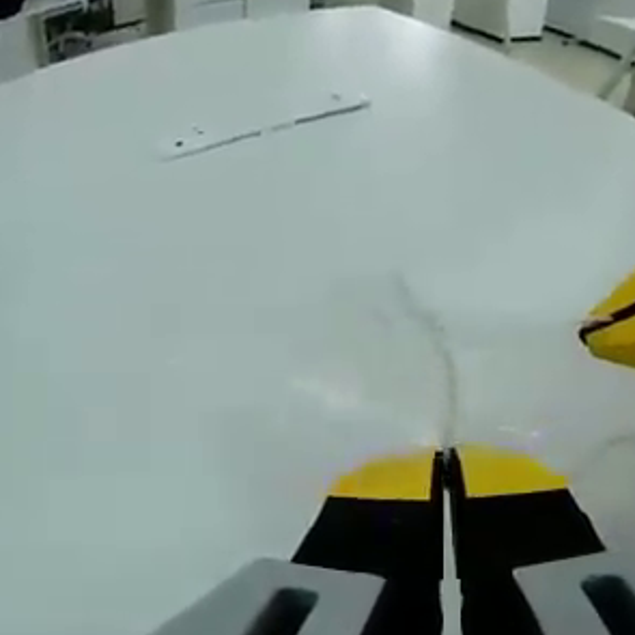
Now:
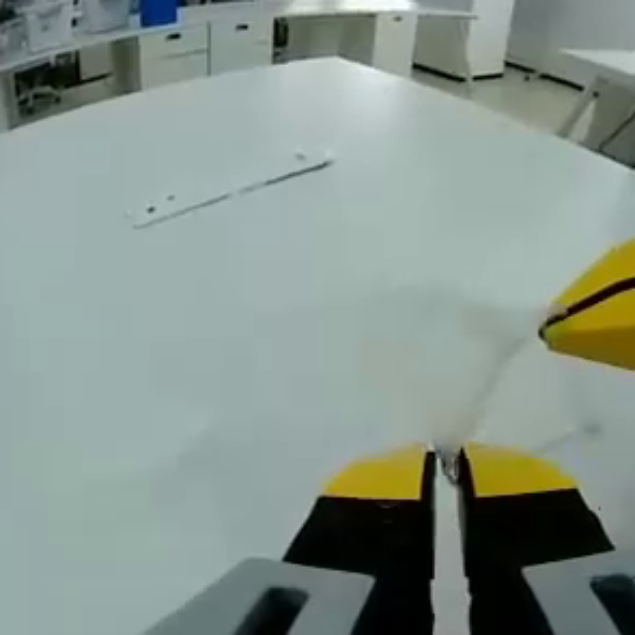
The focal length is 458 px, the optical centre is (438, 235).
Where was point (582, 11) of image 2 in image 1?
out of view
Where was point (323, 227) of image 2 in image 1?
[353, 171]
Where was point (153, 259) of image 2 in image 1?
[177, 196]
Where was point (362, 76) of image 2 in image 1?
[400, 27]
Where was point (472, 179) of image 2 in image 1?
[506, 134]
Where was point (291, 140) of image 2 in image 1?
[325, 85]
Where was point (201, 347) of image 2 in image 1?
[219, 285]
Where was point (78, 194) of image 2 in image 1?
[104, 132]
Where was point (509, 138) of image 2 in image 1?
[545, 97]
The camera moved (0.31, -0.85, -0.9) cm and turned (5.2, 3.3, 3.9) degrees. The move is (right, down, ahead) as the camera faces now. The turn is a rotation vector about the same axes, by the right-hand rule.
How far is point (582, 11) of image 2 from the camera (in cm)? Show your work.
In image 1: out of view, so can't triangulate
Depth ≈ 433.9 cm
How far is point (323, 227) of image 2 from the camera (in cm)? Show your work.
In image 1: (353, 171)
Lens distortion: small
With the camera's turn undone = (353, 171) rotated by (-5.2, -3.3, -3.9) degrees = (323, 219)
Shift in y = 219 - 227 = -8 px, too small to triangulate
Depth ≈ 49.7 cm
